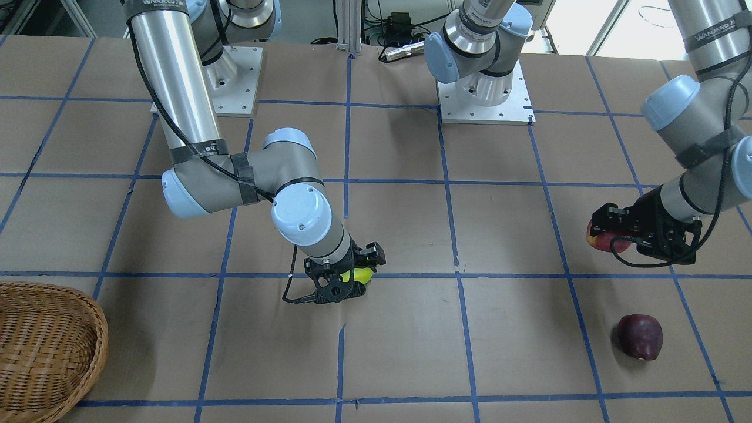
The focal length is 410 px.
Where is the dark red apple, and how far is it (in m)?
(641, 335), 0.751 m
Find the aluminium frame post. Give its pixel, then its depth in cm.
(348, 12), 108.8 cm
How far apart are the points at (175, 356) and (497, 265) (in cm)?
66.3
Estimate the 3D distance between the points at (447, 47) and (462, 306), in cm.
54.5
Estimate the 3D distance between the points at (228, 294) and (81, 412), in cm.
30.2
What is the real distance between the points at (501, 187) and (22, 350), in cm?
101.5
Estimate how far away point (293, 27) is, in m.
2.282
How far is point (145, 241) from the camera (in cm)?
86.9
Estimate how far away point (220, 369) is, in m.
0.749
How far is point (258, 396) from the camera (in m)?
0.732
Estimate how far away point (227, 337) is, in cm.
77.8
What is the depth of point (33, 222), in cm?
87.9
